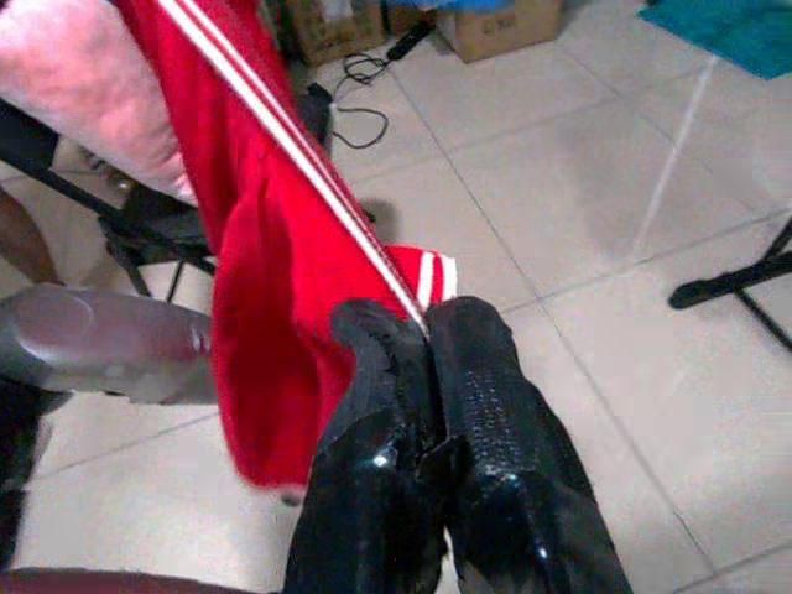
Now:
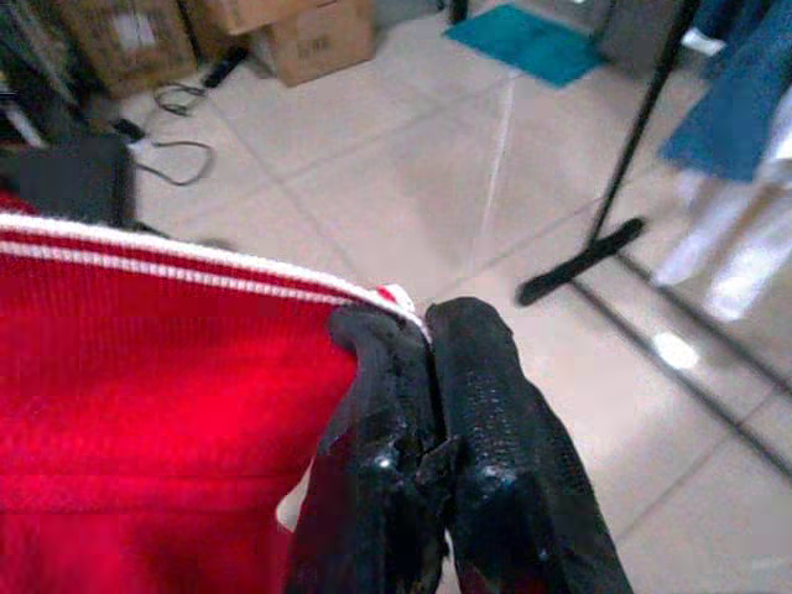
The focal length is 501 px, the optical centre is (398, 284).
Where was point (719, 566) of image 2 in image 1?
out of view
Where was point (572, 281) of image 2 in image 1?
[739, 292]
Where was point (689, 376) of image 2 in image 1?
out of view
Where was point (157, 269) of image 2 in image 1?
moved
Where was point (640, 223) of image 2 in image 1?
out of view
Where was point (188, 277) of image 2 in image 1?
moved
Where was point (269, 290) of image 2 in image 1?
moved
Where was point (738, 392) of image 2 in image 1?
out of view
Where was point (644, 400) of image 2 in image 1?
out of view
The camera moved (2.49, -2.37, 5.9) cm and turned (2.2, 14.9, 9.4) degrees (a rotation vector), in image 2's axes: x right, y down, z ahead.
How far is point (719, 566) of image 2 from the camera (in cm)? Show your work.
Match in image 1: out of view, so can't triangulate
Depth ≈ 76.4 cm
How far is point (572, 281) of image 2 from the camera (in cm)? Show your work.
Match in image 1: (739, 292)
Lens distortion: small
Corrected for the turn = (739, 292) rotated by (-2.2, -14.9, -9.4) degrees = (573, 270)
Disparity in y = 270 - 281 = -11 px
Pixels from centre = 270 - 284 = -14 px
Depth = (focal length × move down - pixels from centre × move ahead) / disparity = (501 × (-2.37) - (-14) × 5.9) / (-11) = (-1187.37 - (-82.6)) / (-11) = -1104.77 / (-11) = 100.4 cm
